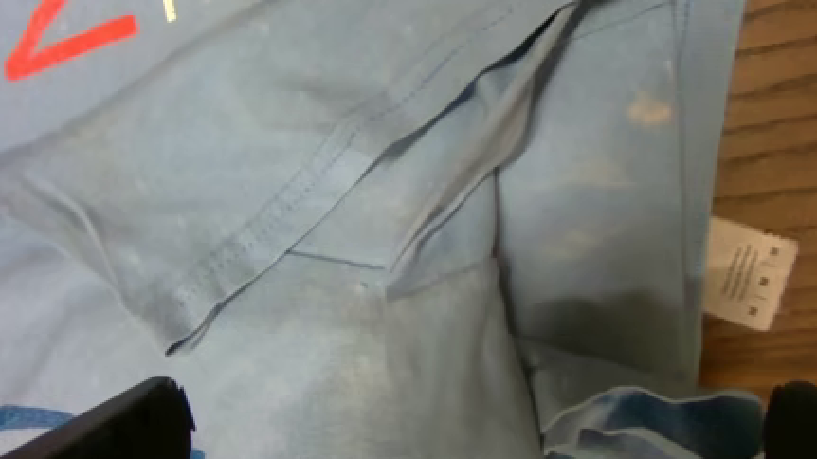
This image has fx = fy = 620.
Operator: Please work out how wide the small white tag at pixel x=753, y=257 is. (in mm) Reply in plain English.
Robot: 21 millimeters, roughly.
